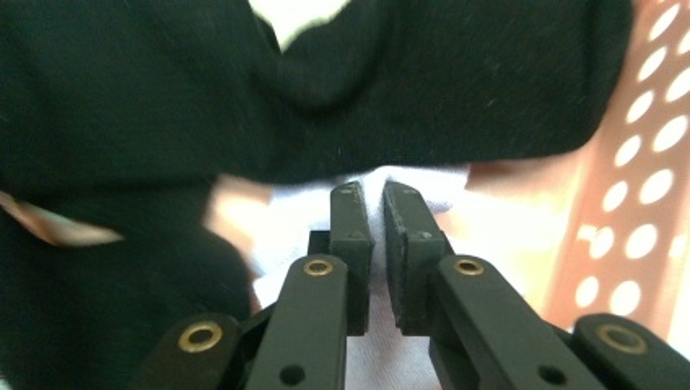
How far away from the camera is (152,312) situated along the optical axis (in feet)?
0.445

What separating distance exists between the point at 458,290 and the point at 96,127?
0.138 m

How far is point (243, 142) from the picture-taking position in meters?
0.136

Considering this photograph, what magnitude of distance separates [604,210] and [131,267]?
7.17 inches

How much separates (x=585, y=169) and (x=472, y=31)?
0.217 ft

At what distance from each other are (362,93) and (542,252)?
89 millimetres

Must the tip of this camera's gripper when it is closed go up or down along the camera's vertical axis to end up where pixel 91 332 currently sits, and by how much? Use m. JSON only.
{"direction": "down", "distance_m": 0.049}

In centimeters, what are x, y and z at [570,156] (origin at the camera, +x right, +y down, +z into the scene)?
(8.6, -1.5, 13.3)

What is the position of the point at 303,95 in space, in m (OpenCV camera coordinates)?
(-0.015, -0.037, 0.129)

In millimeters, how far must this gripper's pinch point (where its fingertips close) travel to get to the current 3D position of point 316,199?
23

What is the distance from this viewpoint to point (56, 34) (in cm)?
12.6

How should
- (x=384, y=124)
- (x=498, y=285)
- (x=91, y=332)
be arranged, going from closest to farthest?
(x=498, y=285) < (x=384, y=124) < (x=91, y=332)

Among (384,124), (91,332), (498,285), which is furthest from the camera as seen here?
(91,332)

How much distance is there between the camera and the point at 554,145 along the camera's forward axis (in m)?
0.132

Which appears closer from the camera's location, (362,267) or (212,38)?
(362,267)

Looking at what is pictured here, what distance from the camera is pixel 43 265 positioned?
143mm

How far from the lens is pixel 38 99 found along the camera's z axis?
5.04 inches

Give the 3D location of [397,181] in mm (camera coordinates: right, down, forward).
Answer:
(18, -5, 115)

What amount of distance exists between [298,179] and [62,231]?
0.105 meters

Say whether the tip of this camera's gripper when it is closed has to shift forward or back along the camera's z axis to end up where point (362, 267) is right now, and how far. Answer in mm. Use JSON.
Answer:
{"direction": "back", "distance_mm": 32}

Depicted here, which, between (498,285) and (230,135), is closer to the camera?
(498,285)

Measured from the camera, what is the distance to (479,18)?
12.6cm

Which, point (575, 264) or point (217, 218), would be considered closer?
point (575, 264)

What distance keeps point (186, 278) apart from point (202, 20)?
95 mm

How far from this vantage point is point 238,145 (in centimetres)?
13.6

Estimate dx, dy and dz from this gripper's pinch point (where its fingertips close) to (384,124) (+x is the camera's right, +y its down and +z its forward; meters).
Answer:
(0.005, -0.032, 0.006)

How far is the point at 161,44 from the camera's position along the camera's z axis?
0.424 feet
